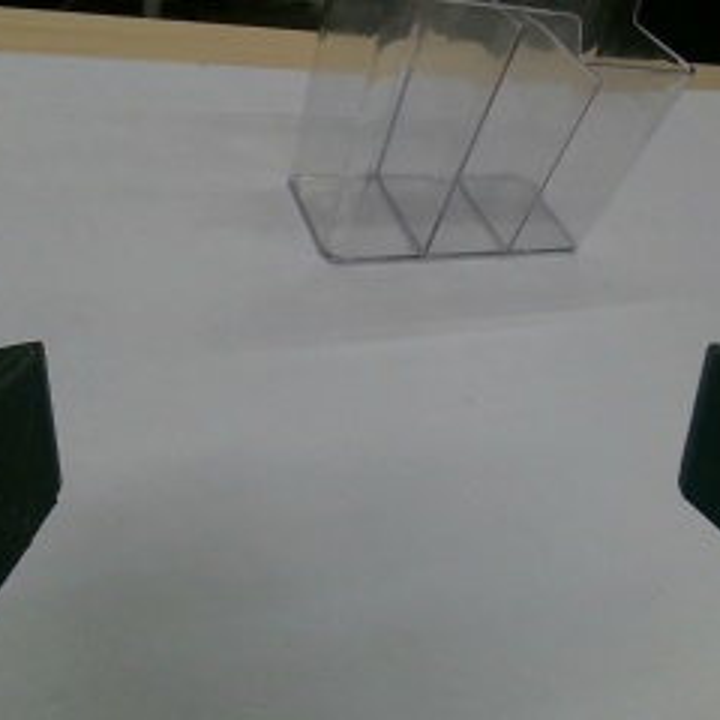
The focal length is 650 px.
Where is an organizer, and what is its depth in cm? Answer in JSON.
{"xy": [487, 106], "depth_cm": 22.5}
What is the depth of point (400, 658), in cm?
16.3
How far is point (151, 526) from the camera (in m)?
0.171
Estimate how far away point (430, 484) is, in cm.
19.9
